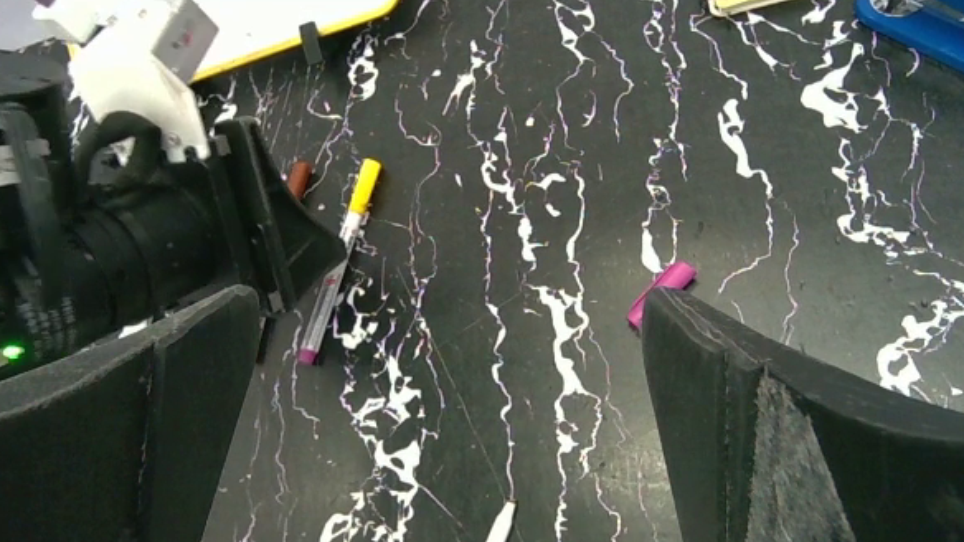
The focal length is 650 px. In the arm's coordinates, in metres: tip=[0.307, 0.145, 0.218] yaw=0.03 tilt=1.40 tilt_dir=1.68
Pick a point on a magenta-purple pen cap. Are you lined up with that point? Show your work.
Magenta-purple pen cap: at (679, 273)
Going straight down, the gripper lands at: (619, 447)
Offset right in the picture ~ 0.041 m
Offset up in the picture ~ 0.081 m
Picture right, in the arm's axes = (cos(yaw), sin(yaw)) = (cos(0.03), sin(0.03)) = (1.000, 0.030)
Picture up, in the arm's axes = (-sin(yaw), cos(yaw)) = (-0.030, 1.000)
Move = offset right * picture right + offset up * picture up = 0.041 * (1.000, 0.030) + 0.081 * (-0.030, 1.000) = (0.039, 0.082) m
Target = tip + move = (0.307, 0.145) + (0.039, 0.082) = (0.346, 0.227) m
Distance to move = sqrt(0.039**2 + 0.082**2) = 0.091 m
Lined up (within 0.02 m)? 0.091 >= 0.02, so no
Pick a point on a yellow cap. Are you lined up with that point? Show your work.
Yellow cap: at (372, 169)
Going straight down, the gripper lands at: (619, 447)
Offset right in the picture ~ -0.142 m
Offset up in the picture ~ 0.186 m
Picture right, in the arm's axes = (cos(yaw), sin(yaw)) = (cos(0.03), sin(0.03)) = (1.000, 0.030)
Picture up, in the arm's axes = (-sin(yaw), cos(yaw)) = (-0.030, 1.000)
Move = offset right * picture right + offset up * picture up = -0.142 * (1.000, 0.030) + 0.186 * (-0.030, 1.000) = (-0.148, 0.182) m
Target = tip + move = (0.307, 0.145) + (-0.148, 0.182) = (0.159, 0.327) m
Distance to move = sqrt((-0.148)**2 + 0.182**2) = 0.235 m
Lined up (within 0.02 m)? 0.235 >= 0.02, so no
